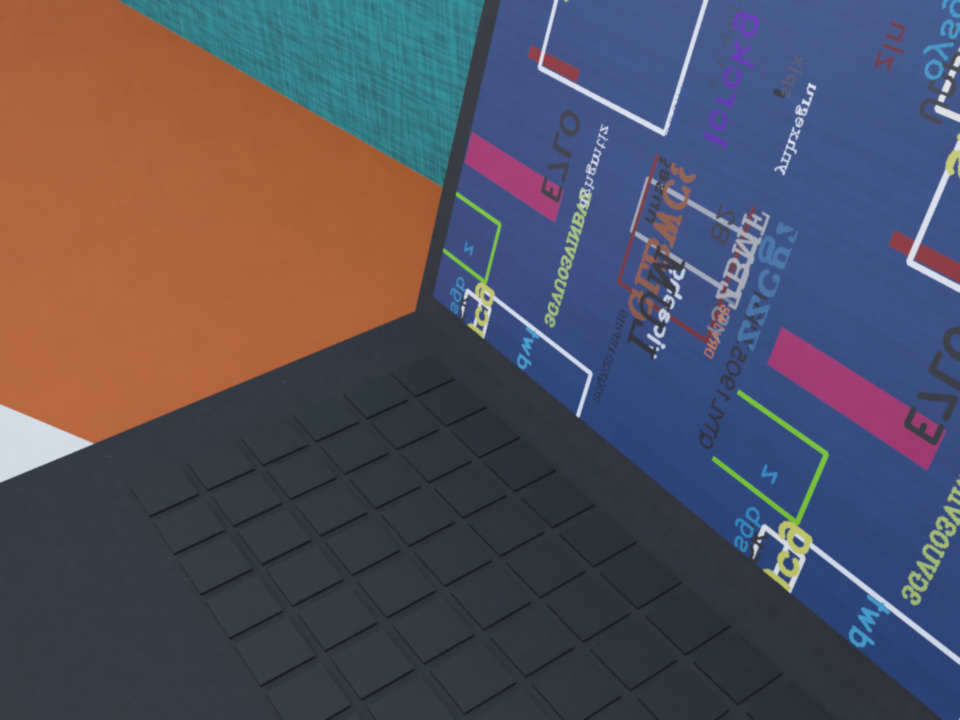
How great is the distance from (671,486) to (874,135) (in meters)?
0.117

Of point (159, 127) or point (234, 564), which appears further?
point (159, 127)

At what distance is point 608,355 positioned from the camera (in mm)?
352

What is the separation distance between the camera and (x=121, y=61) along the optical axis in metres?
0.659

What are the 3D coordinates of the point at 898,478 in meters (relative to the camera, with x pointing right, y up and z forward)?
(0.100, -0.028, 0.276)

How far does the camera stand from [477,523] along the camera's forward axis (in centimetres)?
34.1

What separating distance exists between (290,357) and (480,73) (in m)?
0.127

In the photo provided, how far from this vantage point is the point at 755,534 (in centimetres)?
31.3

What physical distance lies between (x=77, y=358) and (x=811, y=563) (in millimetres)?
279

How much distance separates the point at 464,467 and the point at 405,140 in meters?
0.225

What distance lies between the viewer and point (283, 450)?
36.9cm

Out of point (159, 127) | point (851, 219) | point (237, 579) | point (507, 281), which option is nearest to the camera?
point (851, 219)

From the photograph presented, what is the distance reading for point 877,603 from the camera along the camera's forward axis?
28.5 centimetres

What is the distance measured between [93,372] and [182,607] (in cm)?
13.9

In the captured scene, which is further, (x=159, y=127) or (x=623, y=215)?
(x=159, y=127)

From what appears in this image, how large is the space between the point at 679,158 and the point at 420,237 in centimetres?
19.3

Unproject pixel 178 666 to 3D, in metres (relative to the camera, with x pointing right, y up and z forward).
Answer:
(-0.080, -0.081, 0.304)

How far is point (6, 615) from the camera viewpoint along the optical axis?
0.320 meters

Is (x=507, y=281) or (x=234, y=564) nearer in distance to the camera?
(x=234, y=564)

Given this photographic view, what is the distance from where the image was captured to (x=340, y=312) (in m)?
0.453

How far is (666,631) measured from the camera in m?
0.307

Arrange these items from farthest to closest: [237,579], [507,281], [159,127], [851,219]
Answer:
[159,127] → [507,281] → [237,579] → [851,219]

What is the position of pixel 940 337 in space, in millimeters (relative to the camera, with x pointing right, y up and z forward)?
(106, 5, 264)
